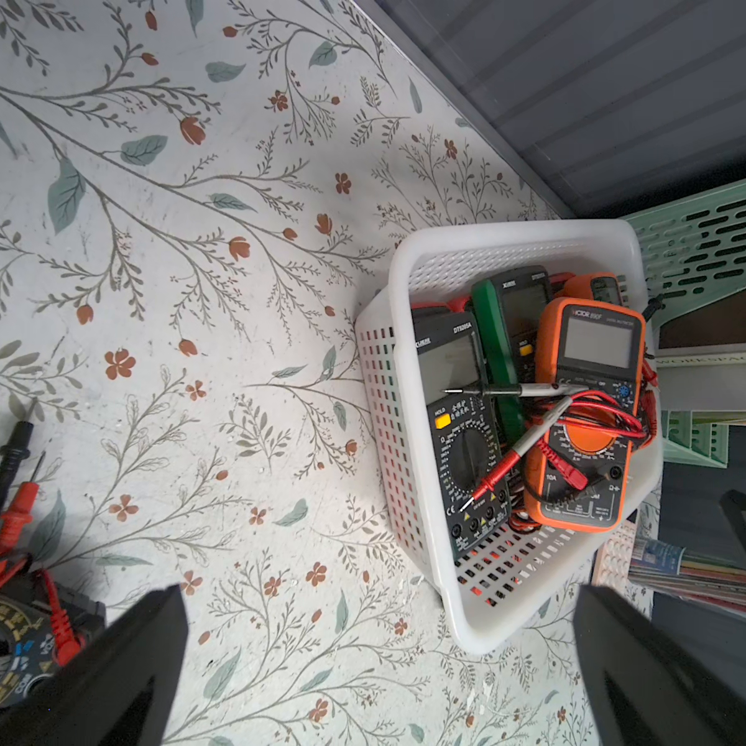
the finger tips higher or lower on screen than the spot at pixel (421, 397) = lower
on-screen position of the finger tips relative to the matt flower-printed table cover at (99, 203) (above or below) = below
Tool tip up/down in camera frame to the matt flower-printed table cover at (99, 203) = up
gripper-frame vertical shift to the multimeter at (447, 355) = down by 0.04 meters
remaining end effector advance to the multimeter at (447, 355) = 0.22 meters
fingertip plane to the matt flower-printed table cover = 0.20 meters
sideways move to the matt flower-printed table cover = left by 0.16 meters
